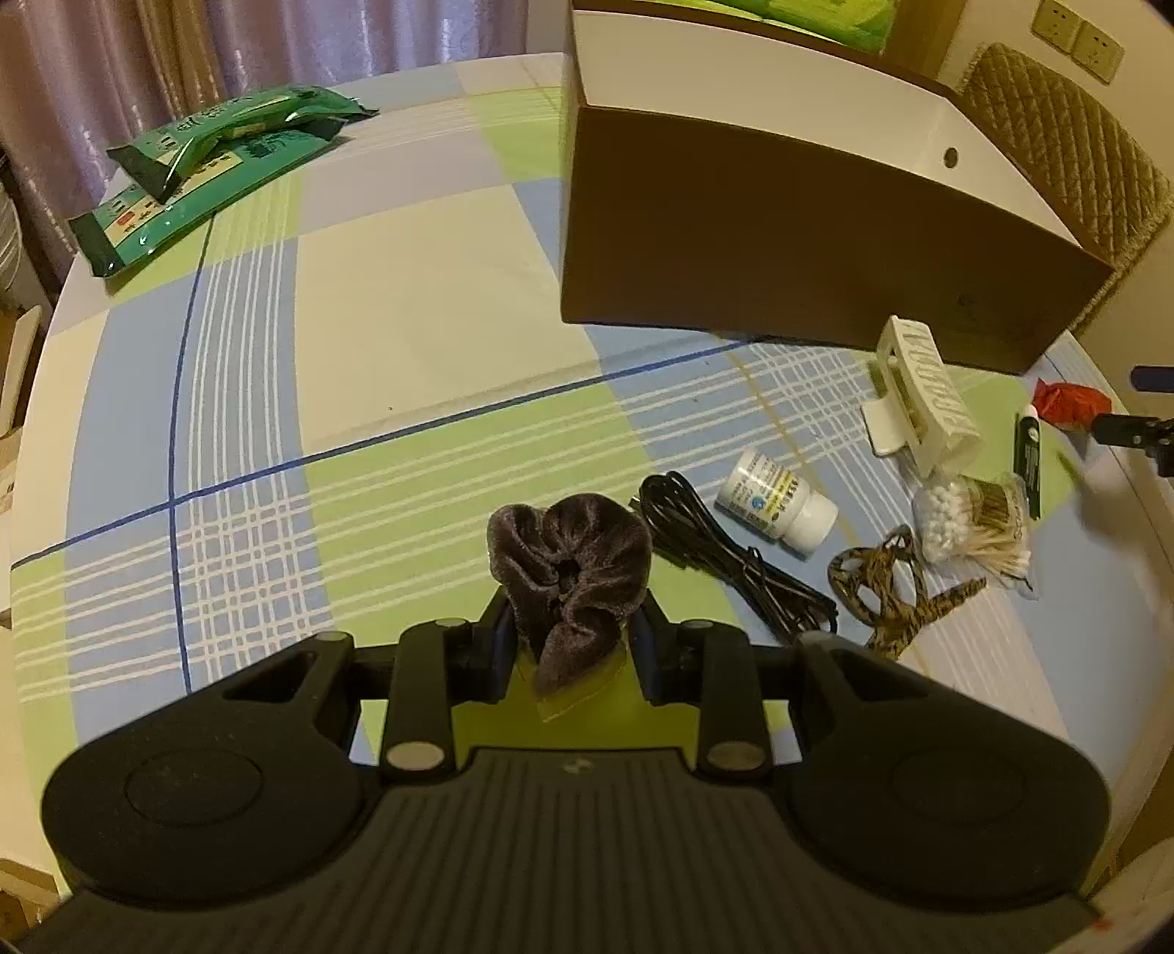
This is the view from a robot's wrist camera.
estimated 3D distance, the brown cardboard box seen at (800, 243) to the white pill bottle seen at (778, 503) = 11.8 centimeters
larger camera distance the brown cardboard box or the brown velvet scrunchie = The brown cardboard box
the brown velvet scrunchie breadth = 3.6 centimeters
